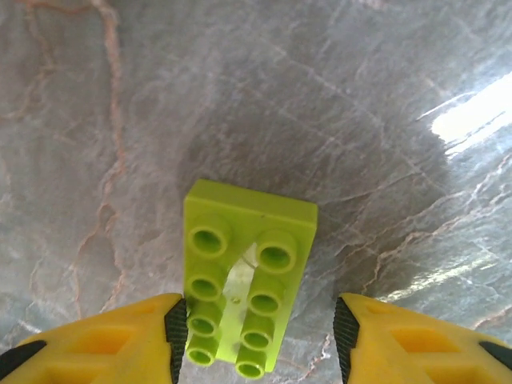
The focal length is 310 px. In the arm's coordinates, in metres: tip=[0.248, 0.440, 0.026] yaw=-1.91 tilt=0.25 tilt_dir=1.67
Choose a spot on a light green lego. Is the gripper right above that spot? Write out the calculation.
Light green lego: at (244, 273)
Where the gripper would land: (260, 307)
Offset right in the picture ≈ -0.003 m
Offset up in the picture ≈ 0.018 m
Picture right, in the arm's axes = (cos(yaw), sin(yaw)) = (cos(-1.91), sin(-1.91)) = (-0.333, -0.943)
Picture up, in the arm's axes = (-sin(yaw), cos(yaw)) = (0.943, -0.333)
Move = offset right × picture right + offset up × picture up = -0.003 × (-0.333, -0.943) + 0.018 × (0.943, -0.333) = (0.018, -0.003) m
Target = tip + move = (0.248, 0.440) + (0.018, -0.003) = (0.266, 0.437) m
Length of the move = √(0.018² + (-0.003)²) = 0.018 m
Lined up (within 0.02 m)? 0.018 < 0.02, so yes
